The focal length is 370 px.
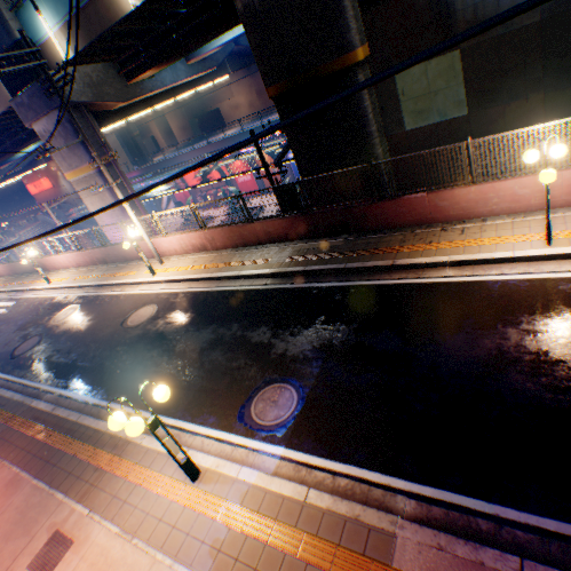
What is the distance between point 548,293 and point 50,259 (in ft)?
83.9

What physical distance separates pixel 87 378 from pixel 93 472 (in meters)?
4.35

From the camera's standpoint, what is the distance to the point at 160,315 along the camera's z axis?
1320cm

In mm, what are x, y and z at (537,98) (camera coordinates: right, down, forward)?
(11494, -8619, 17240)

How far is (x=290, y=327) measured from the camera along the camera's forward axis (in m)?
9.88

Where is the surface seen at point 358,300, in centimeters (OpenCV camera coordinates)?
(189, 37, 981)

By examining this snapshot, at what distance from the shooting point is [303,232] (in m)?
13.3

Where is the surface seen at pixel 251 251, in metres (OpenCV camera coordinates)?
(-1.41, -1.39, 14.44)

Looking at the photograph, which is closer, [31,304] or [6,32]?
[6,32]

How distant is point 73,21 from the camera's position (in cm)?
1419

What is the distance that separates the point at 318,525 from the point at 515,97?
2001 cm

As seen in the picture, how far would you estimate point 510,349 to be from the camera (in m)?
7.05

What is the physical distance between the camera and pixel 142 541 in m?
6.20

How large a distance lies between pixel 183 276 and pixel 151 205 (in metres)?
38.2

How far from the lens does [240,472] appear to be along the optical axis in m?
6.63

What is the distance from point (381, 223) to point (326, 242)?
6.37 ft

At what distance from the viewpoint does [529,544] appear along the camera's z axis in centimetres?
476

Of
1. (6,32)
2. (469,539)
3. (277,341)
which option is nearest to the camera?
(469,539)

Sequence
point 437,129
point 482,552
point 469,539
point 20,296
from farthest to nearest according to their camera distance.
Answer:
1. point 20,296
2. point 437,129
3. point 469,539
4. point 482,552

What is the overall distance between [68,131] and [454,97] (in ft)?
63.4

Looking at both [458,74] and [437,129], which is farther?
[437,129]

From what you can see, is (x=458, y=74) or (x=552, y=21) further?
(x=458, y=74)

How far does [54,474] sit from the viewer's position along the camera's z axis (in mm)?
8187
